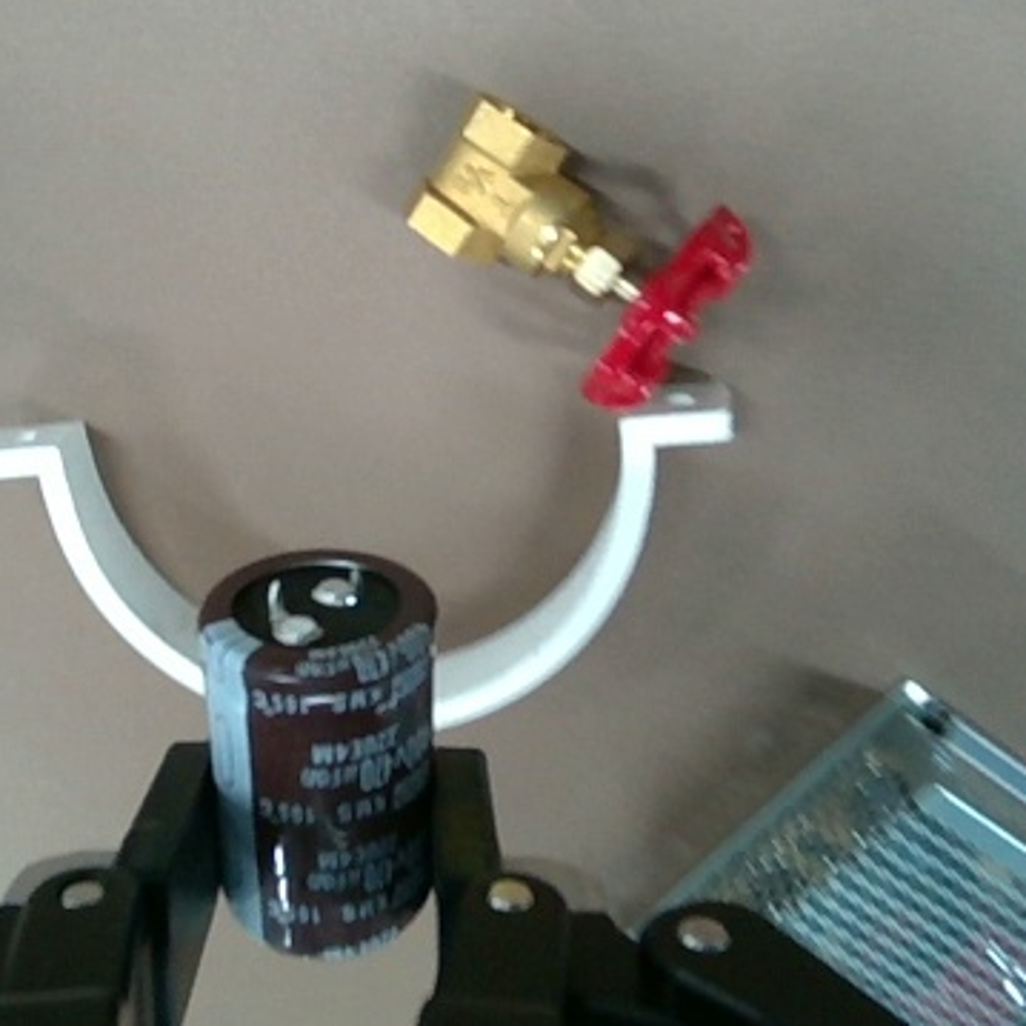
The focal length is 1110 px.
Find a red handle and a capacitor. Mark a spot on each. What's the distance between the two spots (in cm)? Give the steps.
Red handle: at (670, 312), depth ~ 23.2 cm
Capacitor: at (318, 744), depth ~ 13.3 cm
Difference in the image plane ~ 9.1 cm
Depth difference = 23.2 - 13.3 = 9.9 cm
Straight-line distance = sqrt(difference in the image plane**2 + depth difference**2) = sqrt(9.1**2 + 9.9**2) = 13.4 cm
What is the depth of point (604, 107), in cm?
26.4
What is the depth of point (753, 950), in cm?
10.7
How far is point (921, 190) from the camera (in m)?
0.26
